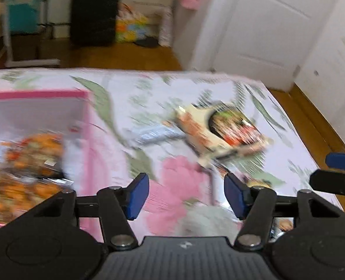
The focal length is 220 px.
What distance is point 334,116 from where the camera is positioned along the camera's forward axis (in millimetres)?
1343

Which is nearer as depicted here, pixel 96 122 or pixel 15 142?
pixel 15 142

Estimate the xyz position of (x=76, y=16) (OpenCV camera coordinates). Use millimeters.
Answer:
(-689, -855, 1242)

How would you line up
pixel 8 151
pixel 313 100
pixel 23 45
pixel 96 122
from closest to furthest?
pixel 8 151 < pixel 96 122 < pixel 23 45 < pixel 313 100

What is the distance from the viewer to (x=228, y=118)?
421 mm

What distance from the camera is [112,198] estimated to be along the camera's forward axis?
98 mm

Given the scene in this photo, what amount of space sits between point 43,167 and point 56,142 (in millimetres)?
53

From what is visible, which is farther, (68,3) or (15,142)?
(68,3)

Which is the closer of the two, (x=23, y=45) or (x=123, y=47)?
(x=23, y=45)

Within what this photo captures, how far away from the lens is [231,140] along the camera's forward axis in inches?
15.18

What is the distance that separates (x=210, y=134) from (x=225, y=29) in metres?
1.148

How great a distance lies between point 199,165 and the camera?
1.272ft

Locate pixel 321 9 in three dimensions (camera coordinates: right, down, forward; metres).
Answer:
(1.150, -0.999, 1.151)

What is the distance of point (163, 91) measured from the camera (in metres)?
0.517

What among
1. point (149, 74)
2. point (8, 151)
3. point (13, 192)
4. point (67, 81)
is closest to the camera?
point (13, 192)

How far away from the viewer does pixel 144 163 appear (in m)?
0.358

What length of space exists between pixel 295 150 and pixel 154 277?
20.51 inches

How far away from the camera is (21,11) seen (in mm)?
968

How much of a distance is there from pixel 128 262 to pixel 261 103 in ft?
1.962

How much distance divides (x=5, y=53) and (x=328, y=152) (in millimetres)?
2325

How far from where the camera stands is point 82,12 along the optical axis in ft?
4.060

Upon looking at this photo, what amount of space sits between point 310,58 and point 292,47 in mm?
239

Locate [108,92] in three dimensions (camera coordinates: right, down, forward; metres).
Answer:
(-0.144, -0.106, 0.469)
